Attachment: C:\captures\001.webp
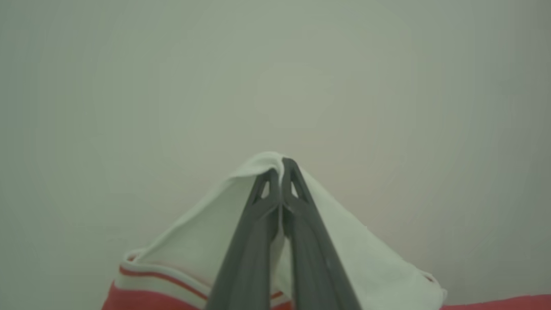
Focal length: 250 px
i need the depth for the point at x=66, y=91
7.3 inches from the camera.
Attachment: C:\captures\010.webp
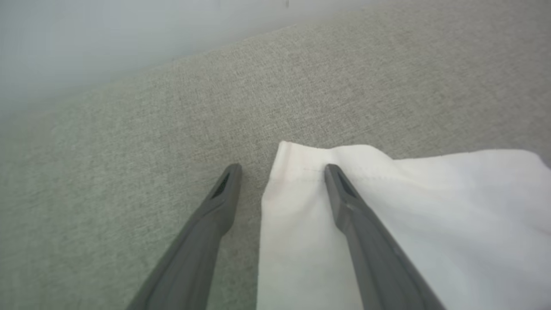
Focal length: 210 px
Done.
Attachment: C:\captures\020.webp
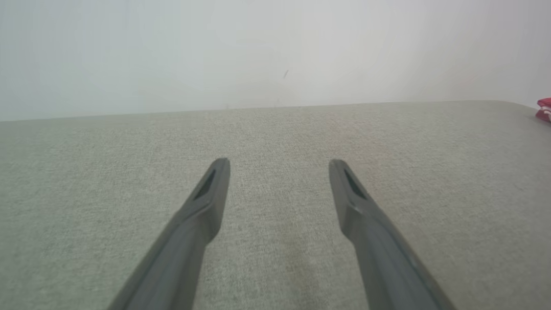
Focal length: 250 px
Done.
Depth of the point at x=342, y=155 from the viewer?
9.4 inches.
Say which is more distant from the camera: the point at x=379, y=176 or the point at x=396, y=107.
My answer is the point at x=396, y=107.
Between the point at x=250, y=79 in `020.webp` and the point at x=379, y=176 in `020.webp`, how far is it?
14.8 inches or so.
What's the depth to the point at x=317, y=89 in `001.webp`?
I'd say 12.6 inches.
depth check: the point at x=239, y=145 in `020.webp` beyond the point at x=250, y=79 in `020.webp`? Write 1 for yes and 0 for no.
0
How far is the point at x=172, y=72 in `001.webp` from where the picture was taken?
That's 8.3 inches.
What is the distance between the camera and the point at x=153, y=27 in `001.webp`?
7.8 inches from the camera.
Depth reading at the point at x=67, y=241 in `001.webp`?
The point at x=67, y=241 in `001.webp` sits about 8.0 inches away.
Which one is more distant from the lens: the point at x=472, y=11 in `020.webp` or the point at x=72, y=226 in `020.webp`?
The point at x=472, y=11 in `020.webp`.
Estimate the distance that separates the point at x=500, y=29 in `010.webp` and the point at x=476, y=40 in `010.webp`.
Just about 1.3 inches.
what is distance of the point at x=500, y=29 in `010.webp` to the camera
The camera is 6.0 inches from the point at x=500, y=29 in `010.webp`.
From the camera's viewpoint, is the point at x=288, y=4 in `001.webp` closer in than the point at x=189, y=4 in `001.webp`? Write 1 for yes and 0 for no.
0
